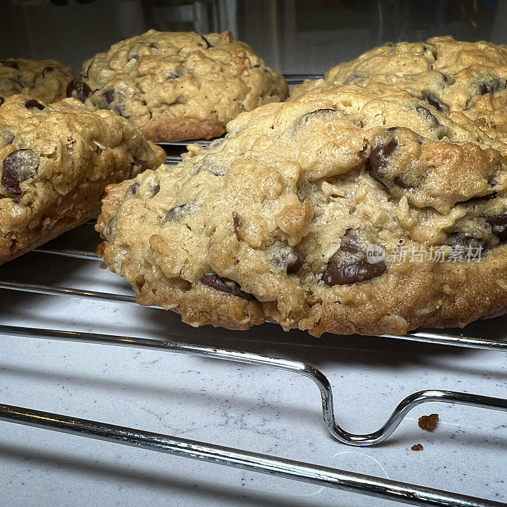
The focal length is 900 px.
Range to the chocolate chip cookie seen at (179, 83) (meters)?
The camera is 0.348 m from the chocolate chip cookie seen at (179, 83).
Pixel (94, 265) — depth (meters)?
Depth: 0.301 m.
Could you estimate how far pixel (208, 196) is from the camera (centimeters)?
Roughly 25.7 cm from the viewpoint.
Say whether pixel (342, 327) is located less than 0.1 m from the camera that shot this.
nope
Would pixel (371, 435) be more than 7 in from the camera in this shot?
yep
